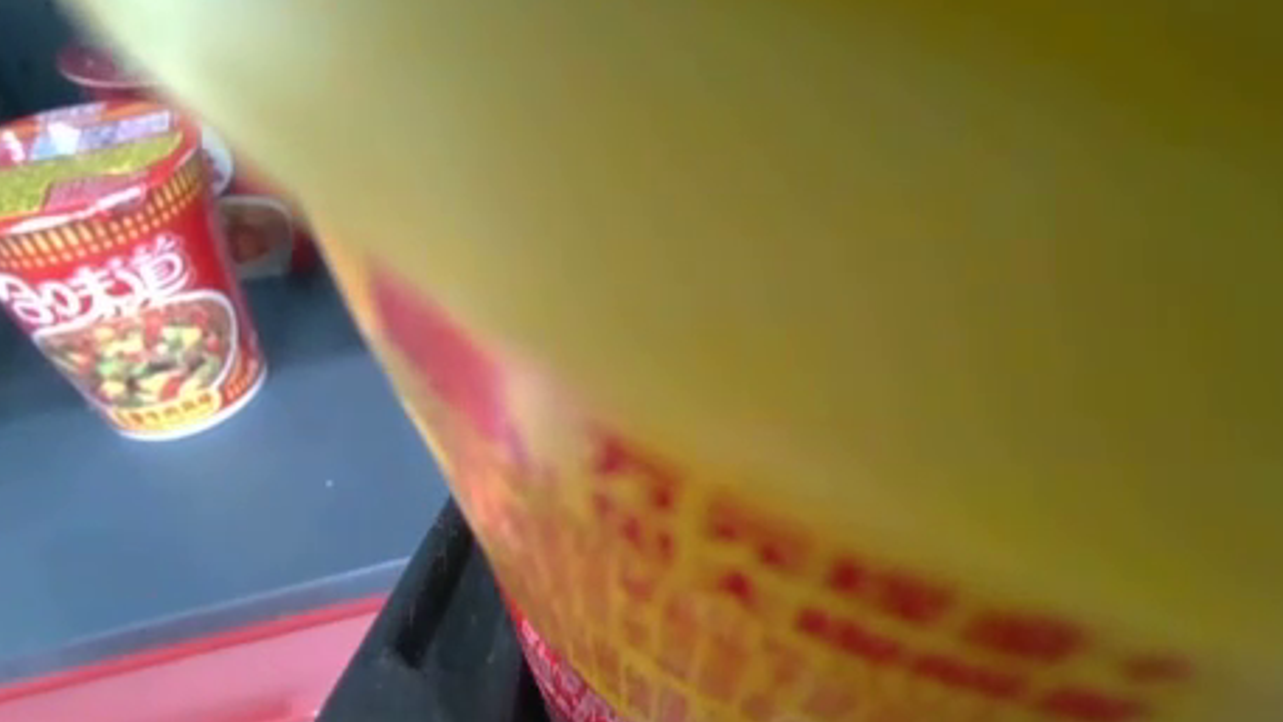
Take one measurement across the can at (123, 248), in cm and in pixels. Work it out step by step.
Actual size: about 8.3 cm
Edge pixels: (32, 339), (206, 167)
Apparent size = sqrt((206 - 32)^2 + (339 - 167)^2) = 245 px
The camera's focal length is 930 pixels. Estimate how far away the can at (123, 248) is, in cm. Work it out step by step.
Depth = focal length * actual size / apparent size = 930 * 8.3 / 245 = 31.5 cm
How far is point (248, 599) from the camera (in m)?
0.303
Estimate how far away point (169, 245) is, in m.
0.316
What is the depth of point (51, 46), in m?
0.421
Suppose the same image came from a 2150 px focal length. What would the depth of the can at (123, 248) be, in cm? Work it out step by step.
Depth = focal length * actual size / apparent size = 2150 * 8.3 / 245 = 72.8 cm
